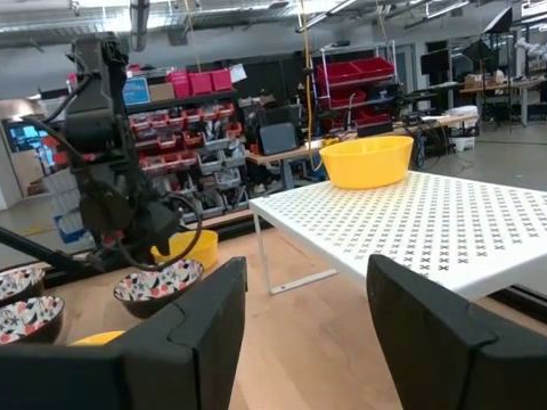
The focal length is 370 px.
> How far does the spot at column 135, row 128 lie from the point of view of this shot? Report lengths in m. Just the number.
2.345
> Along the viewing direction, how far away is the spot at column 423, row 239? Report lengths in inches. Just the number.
11.1
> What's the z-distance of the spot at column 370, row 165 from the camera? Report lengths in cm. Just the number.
43.7
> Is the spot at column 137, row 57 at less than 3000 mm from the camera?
no
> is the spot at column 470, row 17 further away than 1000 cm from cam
no
